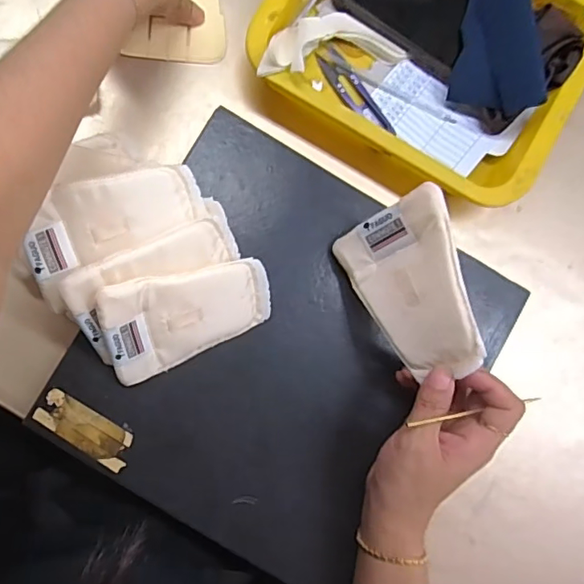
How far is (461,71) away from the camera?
483mm

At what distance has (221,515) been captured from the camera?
15.69 inches

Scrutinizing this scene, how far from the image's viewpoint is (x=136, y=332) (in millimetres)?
365

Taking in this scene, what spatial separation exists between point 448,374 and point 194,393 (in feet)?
0.61

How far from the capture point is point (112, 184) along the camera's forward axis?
34.4 cm

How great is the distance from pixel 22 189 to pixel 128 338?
0.467 ft

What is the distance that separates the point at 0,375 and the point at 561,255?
1.614 ft

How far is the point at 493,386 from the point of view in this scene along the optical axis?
380 millimetres

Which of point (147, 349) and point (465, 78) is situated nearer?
point (147, 349)

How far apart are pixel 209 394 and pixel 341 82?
0.29 metres

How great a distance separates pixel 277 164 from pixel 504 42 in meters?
0.21

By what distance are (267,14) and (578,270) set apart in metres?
0.34

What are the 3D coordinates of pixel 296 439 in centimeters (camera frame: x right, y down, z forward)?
(-0.2, 12.4, 43.0)

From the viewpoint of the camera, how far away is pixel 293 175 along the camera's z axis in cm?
43.7

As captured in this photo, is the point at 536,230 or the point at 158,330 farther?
the point at 536,230

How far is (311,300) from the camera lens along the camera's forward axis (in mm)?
435

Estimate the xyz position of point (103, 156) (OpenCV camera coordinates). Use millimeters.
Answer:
(-149, -104, 384)

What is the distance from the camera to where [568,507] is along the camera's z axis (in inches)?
19.32

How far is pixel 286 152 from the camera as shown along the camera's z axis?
43.8 centimetres

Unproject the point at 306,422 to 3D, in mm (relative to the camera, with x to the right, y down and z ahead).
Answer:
(6, 110, 433)
